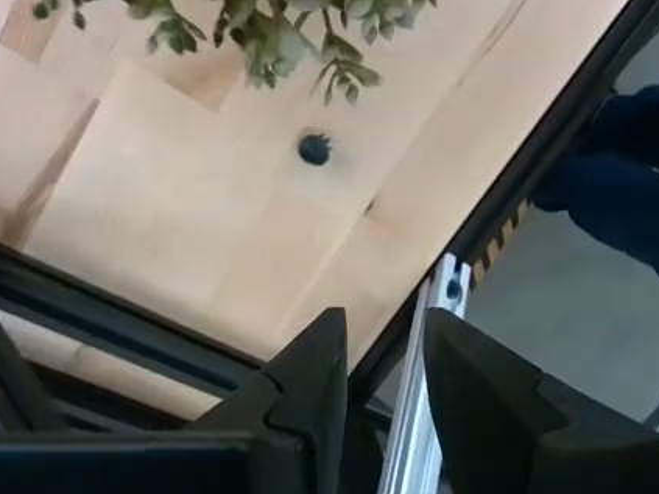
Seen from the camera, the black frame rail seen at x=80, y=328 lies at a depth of 10 inches.
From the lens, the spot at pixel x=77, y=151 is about 9 inches away.
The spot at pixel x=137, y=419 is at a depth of 11 inches.
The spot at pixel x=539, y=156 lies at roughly 11 inches from the camera.
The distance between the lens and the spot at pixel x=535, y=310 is 47 inches.
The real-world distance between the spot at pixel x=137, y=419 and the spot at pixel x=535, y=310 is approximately 43 inches.
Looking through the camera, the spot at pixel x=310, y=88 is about 9 inches away.
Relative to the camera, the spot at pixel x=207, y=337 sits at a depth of 11 inches.
